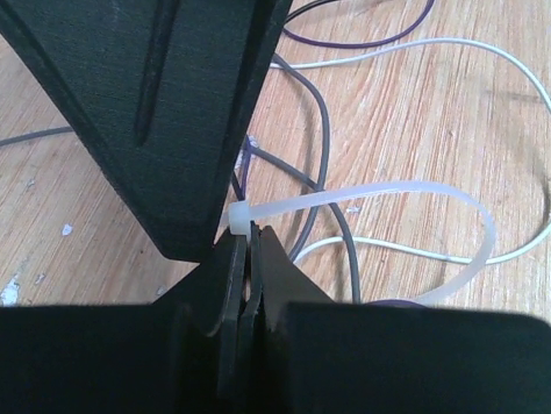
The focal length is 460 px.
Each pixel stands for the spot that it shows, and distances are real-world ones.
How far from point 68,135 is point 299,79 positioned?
4.59 inches

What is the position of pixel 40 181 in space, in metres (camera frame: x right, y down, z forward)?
(-0.111, -0.012, 0.207)

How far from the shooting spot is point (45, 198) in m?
0.202

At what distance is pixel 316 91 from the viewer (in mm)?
201

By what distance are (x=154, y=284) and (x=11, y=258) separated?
69 millimetres

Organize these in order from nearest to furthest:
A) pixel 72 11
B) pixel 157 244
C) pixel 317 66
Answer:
pixel 72 11 < pixel 157 244 < pixel 317 66

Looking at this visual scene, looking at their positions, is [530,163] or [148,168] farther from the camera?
[530,163]

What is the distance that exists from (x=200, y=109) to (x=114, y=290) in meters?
0.107

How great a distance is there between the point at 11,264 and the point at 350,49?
18.1 centimetres

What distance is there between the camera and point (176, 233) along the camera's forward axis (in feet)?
0.378

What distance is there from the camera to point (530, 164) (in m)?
0.178

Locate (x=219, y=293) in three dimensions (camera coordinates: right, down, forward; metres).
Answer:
(-0.011, 0.017, 0.088)

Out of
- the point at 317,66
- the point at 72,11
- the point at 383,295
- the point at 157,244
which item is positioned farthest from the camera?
the point at 317,66

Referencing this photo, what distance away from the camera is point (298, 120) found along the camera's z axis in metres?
0.201

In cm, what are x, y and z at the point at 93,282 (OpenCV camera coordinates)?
(-7.4, 3.0, 18.1)

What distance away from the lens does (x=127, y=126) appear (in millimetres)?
99

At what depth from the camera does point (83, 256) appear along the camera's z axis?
18.7 centimetres

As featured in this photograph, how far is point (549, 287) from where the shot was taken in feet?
0.521

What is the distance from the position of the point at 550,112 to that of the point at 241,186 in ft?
0.420

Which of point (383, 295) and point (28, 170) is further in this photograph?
point (28, 170)

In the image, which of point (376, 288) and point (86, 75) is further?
point (376, 288)

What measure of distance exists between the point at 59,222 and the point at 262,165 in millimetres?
93

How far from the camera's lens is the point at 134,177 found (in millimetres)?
105
